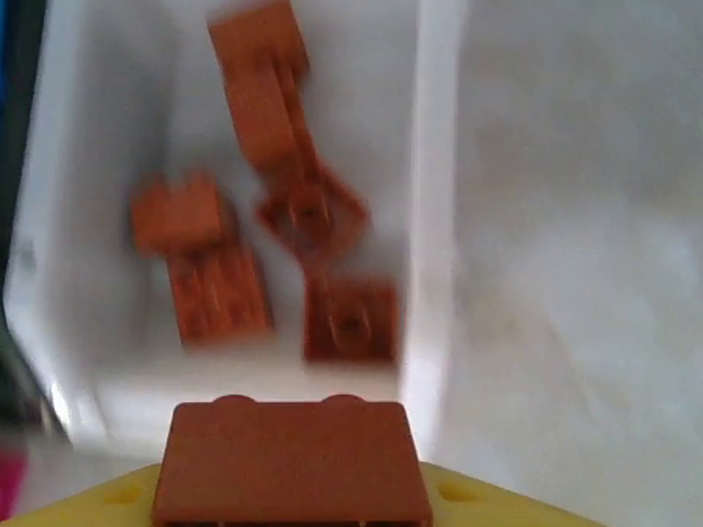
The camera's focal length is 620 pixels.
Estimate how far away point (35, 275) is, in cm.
17.2
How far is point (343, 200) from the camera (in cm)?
21.5
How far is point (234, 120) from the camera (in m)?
0.215
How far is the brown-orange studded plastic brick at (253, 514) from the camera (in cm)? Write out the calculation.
Actual size ~ 3.2 cm
Edges: (153, 514), (430, 514)
Size in pixels = 430 - 153 = 277 px
Depth = focal length * actual size / size in pixels = 620 * 3.2 / 277 = 7.2 cm
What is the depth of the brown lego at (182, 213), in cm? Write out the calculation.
Actual size ~ 2.3 cm
Edges: (178, 186), (188, 251)
Size in pixels = sqrt((188 - 178)**2 + (251 - 186)**2) = 66 px
Depth = focal length * actual size / size in pixels = 620 * 2.3 / 66 = 21.6 cm
